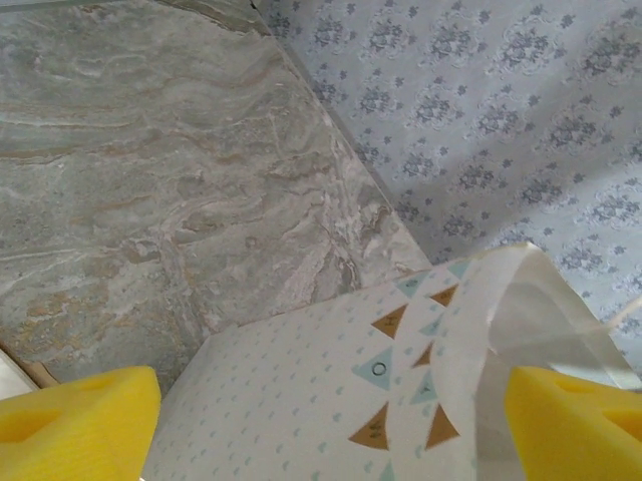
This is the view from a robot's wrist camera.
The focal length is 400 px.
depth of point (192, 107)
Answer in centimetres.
Its depth is about 39.8 centimetres.

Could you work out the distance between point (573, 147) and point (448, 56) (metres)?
Estimated: 0.192 metres.

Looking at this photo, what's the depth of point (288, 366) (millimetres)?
Depth: 218 millimetres.

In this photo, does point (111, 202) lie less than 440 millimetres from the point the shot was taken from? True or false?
true

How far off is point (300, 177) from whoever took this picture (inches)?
Approximately 18.4 inches.

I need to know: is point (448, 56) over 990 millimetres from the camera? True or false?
false

